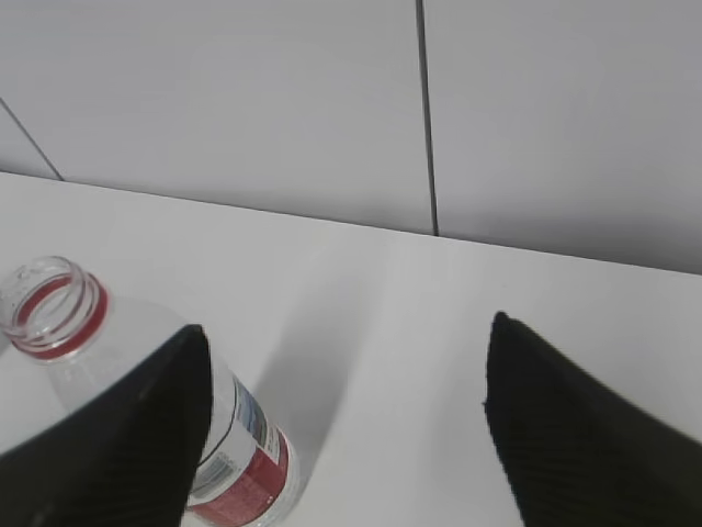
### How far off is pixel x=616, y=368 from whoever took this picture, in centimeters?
Approx. 35 cm

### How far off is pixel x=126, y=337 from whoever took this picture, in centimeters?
Approx. 19 cm

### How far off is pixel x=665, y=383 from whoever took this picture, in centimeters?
Approx. 34 cm

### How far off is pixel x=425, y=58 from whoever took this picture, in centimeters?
Approx. 34 cm

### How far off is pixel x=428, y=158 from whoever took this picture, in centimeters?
Approx. 41 cm

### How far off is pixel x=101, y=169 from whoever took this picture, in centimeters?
Approx. 55 cm

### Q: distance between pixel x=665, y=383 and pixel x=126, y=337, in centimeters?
Approx. 32 cm

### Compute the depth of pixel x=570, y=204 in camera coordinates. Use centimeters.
Approx. 41 cm

